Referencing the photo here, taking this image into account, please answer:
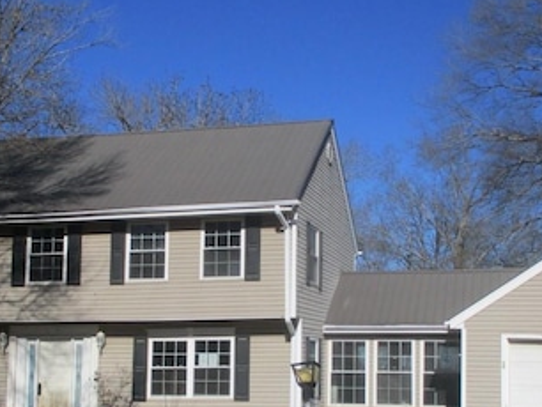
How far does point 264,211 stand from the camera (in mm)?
19668

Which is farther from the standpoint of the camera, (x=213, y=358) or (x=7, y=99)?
(x=7, y=99)

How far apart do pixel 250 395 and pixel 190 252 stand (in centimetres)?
337

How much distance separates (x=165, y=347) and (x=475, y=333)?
6.77 m

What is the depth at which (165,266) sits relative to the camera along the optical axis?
20405 mm

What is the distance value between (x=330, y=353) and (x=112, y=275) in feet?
19.7

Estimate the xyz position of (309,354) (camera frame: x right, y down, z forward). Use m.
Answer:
(0.87, 3.47, 21.21)

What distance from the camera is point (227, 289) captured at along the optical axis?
780 inches

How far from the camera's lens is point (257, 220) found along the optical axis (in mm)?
20046

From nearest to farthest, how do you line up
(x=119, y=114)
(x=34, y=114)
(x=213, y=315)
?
(x=213, y=315) < (x=34, y=114) < (x=119, y=114)

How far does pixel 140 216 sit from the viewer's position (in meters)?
20.4

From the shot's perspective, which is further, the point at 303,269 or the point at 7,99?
the point at 7,99

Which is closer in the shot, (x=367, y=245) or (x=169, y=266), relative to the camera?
(x=169, y=266)

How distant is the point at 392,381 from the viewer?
22.7 metres

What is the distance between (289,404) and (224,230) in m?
3.99

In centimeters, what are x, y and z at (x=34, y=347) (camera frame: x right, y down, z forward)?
(-548, 335, 2143)

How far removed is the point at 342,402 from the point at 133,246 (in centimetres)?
659

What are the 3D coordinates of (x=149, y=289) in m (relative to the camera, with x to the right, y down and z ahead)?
(-2.65, 1.88, 20.29)

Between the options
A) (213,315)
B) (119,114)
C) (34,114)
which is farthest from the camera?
(119,114)

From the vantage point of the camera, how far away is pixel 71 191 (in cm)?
2188

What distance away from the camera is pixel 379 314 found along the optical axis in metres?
23.2

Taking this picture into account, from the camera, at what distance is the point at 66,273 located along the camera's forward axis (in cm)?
2097

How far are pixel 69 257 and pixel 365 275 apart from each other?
8.36 m
